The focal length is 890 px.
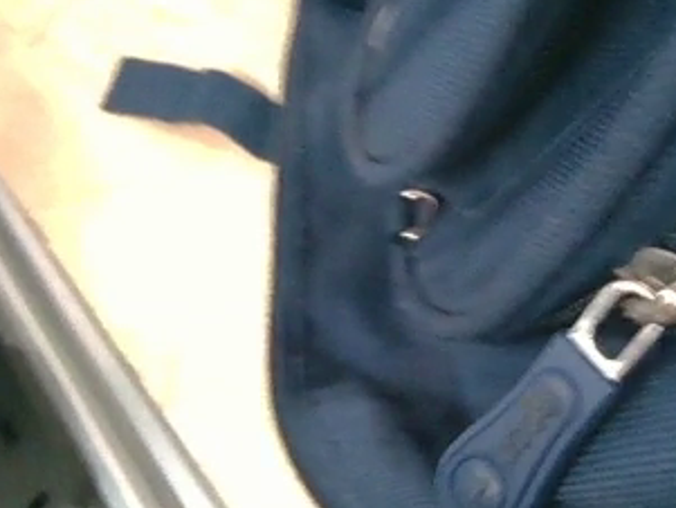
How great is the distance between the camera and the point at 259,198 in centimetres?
32.1

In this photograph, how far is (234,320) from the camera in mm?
307

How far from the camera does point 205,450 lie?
0.29 meters

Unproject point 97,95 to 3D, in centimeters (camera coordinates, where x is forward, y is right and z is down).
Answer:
(39.3, -10.4, -6.8)

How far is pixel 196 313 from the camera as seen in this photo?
318 mm

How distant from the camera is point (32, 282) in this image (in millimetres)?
371

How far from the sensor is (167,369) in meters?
0.32

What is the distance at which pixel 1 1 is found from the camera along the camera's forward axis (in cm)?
46.5

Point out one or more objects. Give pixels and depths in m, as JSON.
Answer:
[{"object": "metal rail", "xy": [113, 468], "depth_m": 0.305}]

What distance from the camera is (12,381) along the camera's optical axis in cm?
33.7

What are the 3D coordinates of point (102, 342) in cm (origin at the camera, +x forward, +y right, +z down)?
(33.8, -8.8, 3.3)

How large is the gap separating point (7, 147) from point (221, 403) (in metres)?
0.19

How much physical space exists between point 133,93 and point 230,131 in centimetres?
6.4
